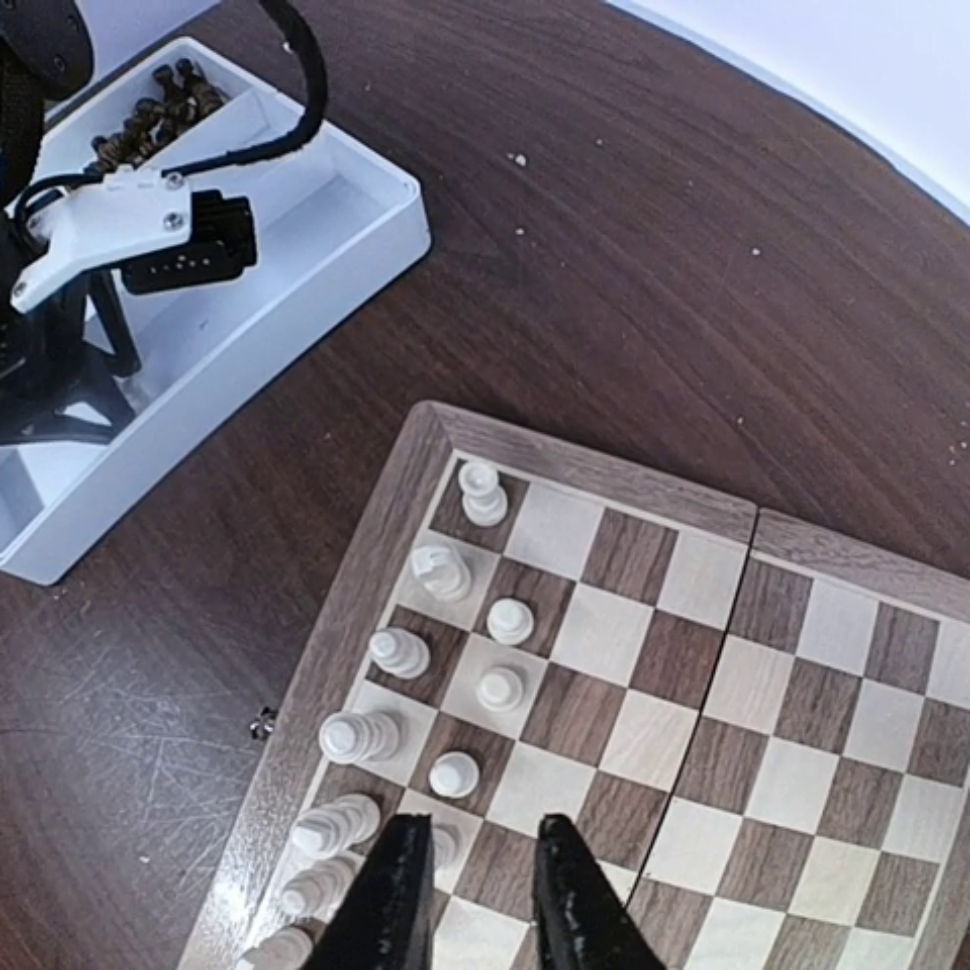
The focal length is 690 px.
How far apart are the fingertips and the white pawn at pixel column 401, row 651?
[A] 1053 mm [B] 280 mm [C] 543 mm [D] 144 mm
D
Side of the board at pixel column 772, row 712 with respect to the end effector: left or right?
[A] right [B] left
A
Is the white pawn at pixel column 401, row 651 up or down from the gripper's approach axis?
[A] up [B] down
B
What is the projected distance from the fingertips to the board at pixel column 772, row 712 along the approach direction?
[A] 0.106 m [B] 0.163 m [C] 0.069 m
A
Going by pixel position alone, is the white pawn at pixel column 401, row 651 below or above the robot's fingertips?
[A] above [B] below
A
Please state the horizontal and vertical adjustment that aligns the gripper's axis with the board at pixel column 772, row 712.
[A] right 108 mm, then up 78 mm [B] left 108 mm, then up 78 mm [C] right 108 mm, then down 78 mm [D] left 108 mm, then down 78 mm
C
